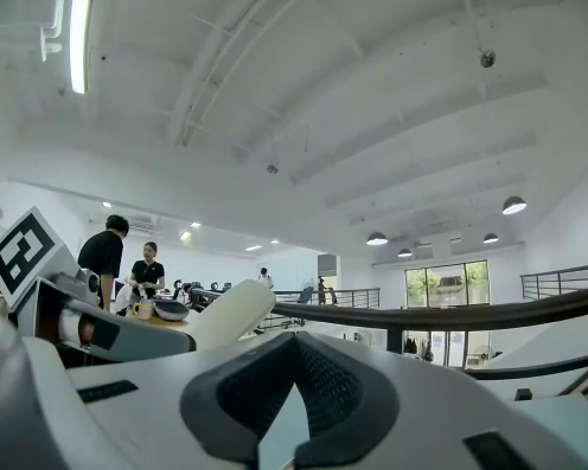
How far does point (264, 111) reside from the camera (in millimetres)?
2466

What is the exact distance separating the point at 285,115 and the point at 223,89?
1.017 meters

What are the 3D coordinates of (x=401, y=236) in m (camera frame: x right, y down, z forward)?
(3.633, 0.015, 5.481)

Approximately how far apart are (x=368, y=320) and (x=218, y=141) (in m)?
3.451

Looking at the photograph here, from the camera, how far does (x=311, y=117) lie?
2602 millimetres

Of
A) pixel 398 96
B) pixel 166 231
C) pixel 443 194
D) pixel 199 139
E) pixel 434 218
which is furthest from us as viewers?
pixel 166 231

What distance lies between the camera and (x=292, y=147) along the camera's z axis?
324.6 centimetres

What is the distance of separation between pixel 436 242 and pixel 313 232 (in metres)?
3.958

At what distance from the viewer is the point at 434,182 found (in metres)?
3.408

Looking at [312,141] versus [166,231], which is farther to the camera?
[166,231]

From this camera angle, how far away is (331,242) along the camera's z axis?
16.525ft

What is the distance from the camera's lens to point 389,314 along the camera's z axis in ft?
1.914

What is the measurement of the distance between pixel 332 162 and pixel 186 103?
2.745 m

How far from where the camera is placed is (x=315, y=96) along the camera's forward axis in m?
2.174

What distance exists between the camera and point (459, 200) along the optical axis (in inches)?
139.01

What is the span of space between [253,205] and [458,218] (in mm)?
5881

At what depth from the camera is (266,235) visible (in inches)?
148.25

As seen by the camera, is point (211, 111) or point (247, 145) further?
point (247, 145)

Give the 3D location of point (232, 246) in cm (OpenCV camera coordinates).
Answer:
(-201.9, 38.2, 572.0)

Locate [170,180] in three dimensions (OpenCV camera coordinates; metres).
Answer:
(-2.088, -0.935, 2.625)

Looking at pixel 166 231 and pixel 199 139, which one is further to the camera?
pixel 166 231

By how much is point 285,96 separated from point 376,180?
2.766 metres

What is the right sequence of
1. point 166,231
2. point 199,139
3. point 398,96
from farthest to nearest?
point 166,231
point 199,139
point 398,96
